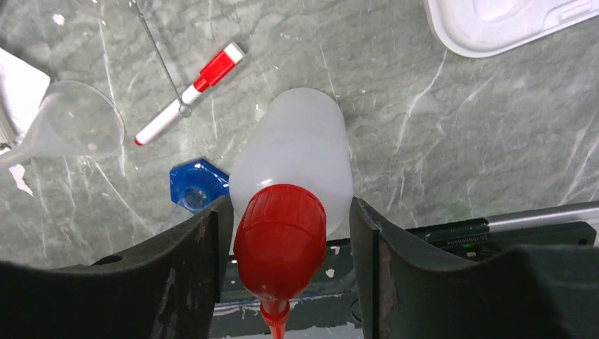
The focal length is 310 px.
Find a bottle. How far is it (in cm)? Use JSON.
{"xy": [289, 180], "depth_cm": 12.8}
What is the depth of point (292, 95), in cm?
20.2
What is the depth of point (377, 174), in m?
0.245
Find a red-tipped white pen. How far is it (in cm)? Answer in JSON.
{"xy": [229, 56], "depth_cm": 19.6}
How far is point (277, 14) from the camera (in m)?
0.193
